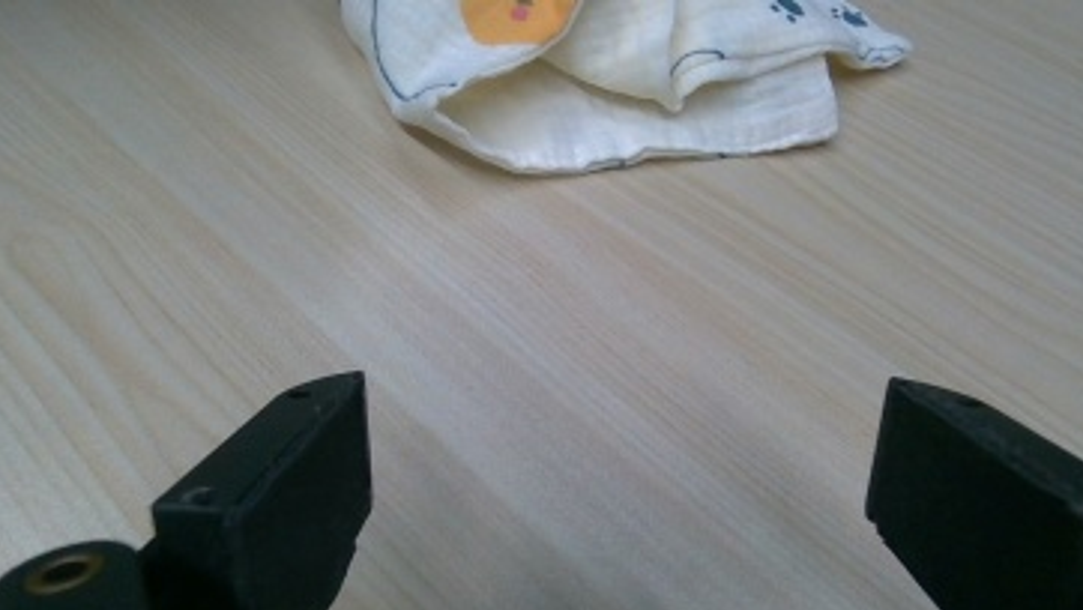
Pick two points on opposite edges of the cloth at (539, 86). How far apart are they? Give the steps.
Actual size ~ 15.0 cm
Edges: (378, 86), (830, 86)
Size in the image = 830 - 378 = 452 px
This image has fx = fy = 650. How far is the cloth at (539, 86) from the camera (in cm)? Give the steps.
Depth = focal length * actual size / size in the image = 650 * 15.0 / 452 = 21.6 cm
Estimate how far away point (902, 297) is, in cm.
19.3
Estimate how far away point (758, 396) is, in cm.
16.6
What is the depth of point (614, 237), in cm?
18.8
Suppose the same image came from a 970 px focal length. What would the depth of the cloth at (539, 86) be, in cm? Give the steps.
Depth = focal length * actual size / size in the image = 970 * 15.0 / 452 = 32.2 cm
